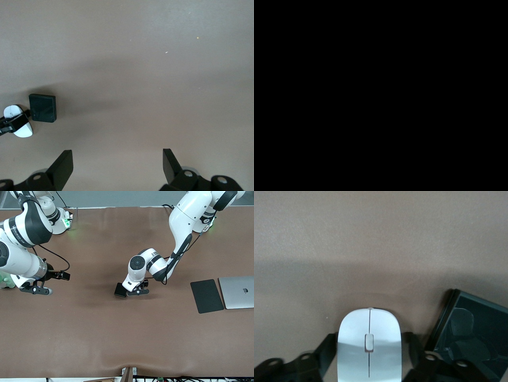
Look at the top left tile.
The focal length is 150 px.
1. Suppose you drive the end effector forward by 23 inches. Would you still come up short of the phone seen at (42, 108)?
no
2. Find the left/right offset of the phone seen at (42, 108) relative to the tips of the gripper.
9.4 inches to the left
